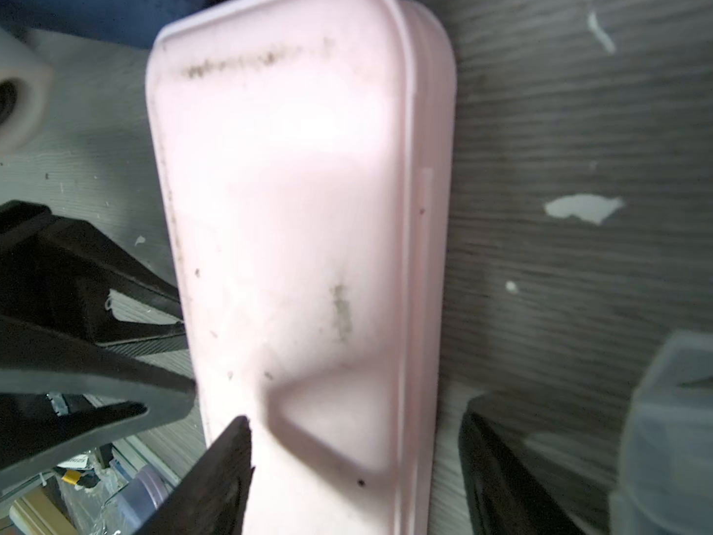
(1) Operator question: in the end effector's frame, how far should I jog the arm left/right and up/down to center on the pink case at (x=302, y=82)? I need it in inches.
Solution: 0.5 in to the left, 3.3 in up
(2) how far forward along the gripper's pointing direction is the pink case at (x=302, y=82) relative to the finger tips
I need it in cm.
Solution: About 1.2 cm
